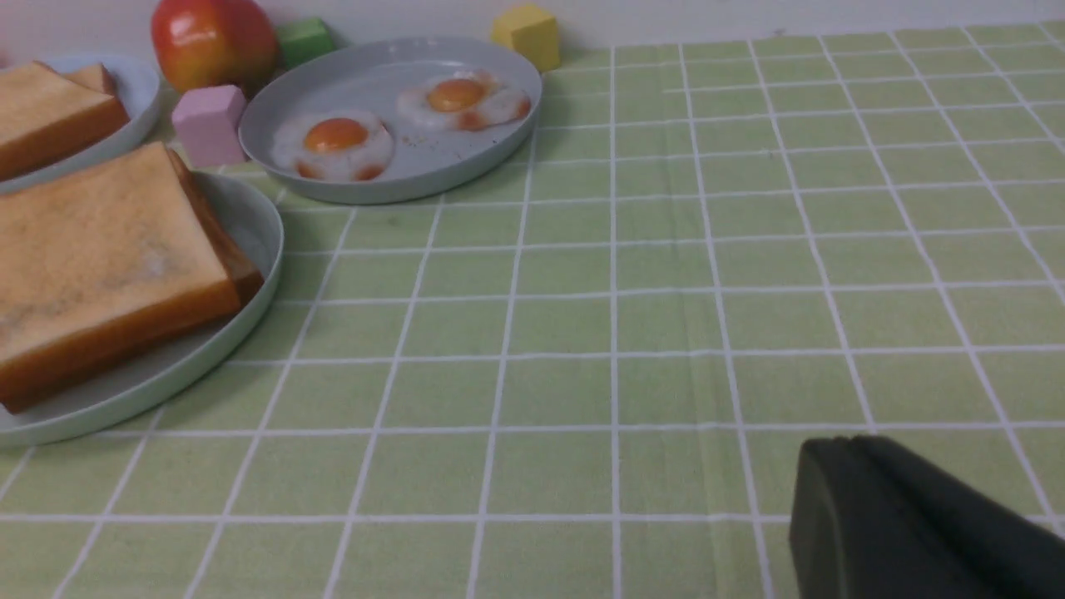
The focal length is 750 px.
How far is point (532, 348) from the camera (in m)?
0.34
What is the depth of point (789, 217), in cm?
39.0
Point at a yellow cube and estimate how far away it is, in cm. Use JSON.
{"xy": [527, 26], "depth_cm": 51.6}
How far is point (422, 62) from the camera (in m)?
0.55
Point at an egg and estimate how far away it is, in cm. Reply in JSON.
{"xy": [463, 101], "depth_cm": 49.8}
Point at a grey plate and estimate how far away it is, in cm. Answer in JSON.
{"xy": [360, 76], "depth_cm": 54.4}
